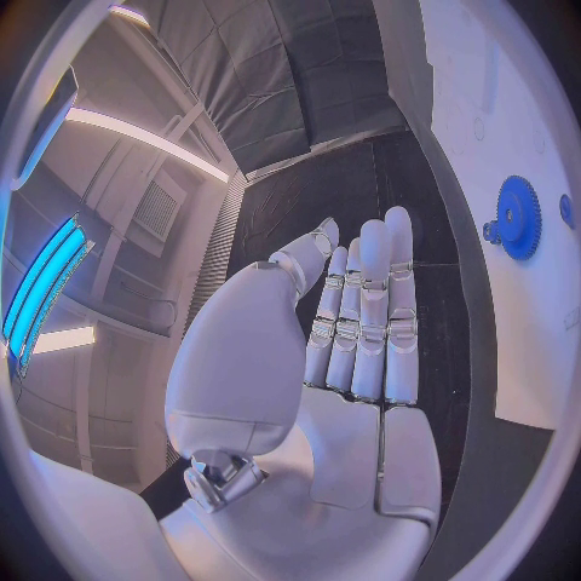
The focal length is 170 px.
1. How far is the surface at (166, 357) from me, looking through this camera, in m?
1.22 meters.
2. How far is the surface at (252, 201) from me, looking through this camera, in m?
1.30 meters.
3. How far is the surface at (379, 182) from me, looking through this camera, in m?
0.77 meters.
